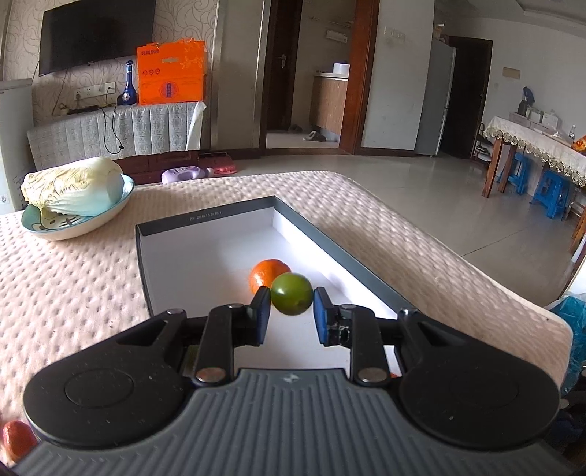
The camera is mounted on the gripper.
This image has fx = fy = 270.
Seen from the camera, the spot at pixel [401, 272] lies at a depth of 1 foot.
The spot at pixel [345, 120] lies at roughly 9 feet from the camera.
The depth of the spot at pixel [366, 73] is 7 feet.
In camera coordinates, the spot at pixel [143, 214] has a depth of 1 foot.
The image puts the spot at pixel [338, 123] at a depth of 10 feet.
The camera's distance to the spot at pixel [276, 36] comes out to 9 feet.
The spot at pixel [111, 294] lies at a distance from the spot at pixel [345, 120] of about 9 feet.
